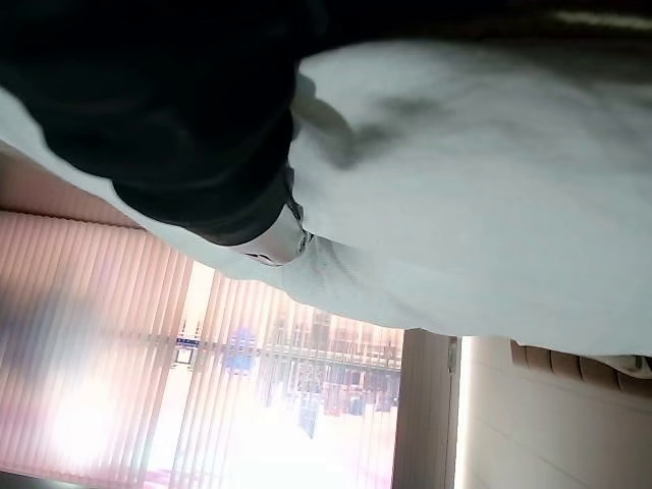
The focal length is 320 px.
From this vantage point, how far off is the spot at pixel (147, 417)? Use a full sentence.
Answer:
In camera coordinates, the spot at pixel (147, 417) has a depth of 1813 mm.
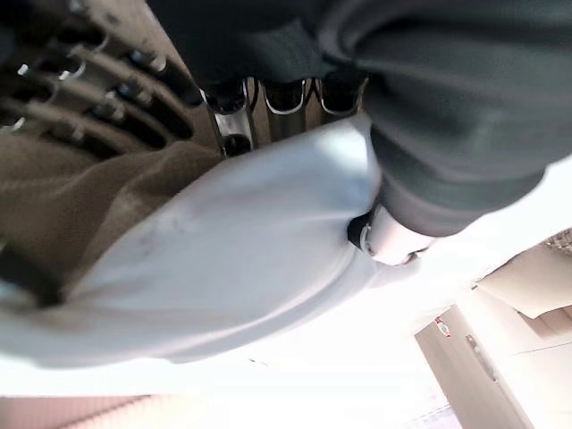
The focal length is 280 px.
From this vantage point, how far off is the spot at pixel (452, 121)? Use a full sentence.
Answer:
In camera coordinates, the spot at pixel (452, 121) has a depth of 125 mm.
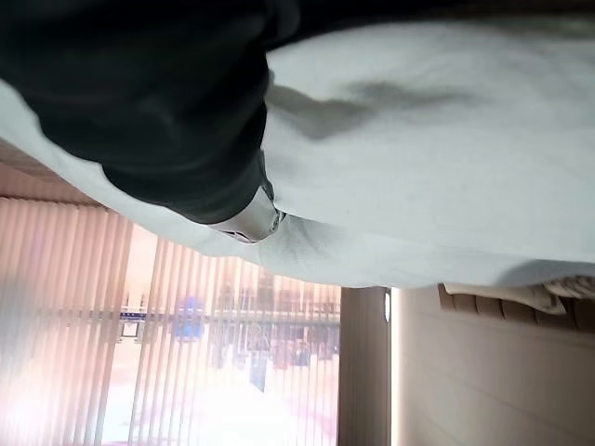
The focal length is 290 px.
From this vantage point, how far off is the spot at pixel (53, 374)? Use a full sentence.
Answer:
In camera coordinates, the spot at pixel (53, 374) has a depth of 1632 mm.
